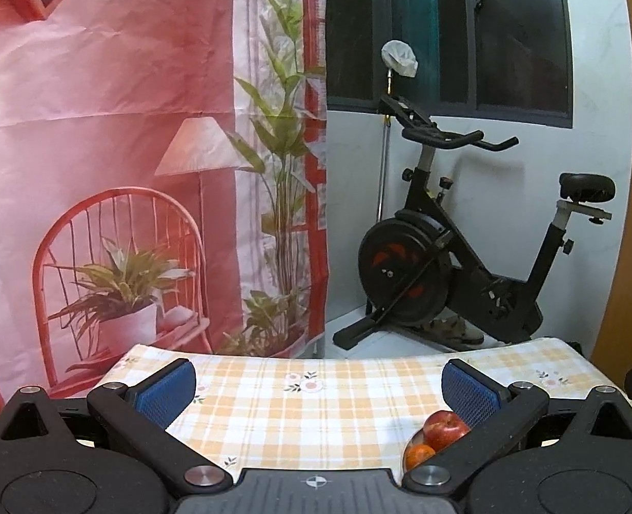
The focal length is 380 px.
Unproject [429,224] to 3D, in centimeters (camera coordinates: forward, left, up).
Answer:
(144.4, -43.9, 12.7)

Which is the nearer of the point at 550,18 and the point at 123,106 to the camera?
the point at 123,106

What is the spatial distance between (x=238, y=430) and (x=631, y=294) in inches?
36.42

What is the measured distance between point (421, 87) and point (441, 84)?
0.107 m

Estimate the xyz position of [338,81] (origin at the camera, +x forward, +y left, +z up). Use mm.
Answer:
(1743, -107, 859)

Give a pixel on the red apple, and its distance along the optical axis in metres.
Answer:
[446,428], 0.412 metres

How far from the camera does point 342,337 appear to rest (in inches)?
63.91

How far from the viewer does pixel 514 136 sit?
135.0cm

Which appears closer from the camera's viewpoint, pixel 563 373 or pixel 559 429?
pixel 559 429

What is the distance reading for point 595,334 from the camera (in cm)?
123.9

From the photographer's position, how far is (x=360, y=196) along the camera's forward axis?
5.866 ft

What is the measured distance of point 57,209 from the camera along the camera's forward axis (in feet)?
1.786

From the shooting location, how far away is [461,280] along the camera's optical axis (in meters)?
1.403

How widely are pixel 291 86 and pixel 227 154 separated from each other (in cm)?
29.8

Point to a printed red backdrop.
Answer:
(95, 156)

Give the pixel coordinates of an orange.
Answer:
[420, 456]

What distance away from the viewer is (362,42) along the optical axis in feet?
5.800

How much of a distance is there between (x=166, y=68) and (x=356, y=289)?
141.3 cm

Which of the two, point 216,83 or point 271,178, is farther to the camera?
point 271,178

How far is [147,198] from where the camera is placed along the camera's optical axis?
700 millimetres
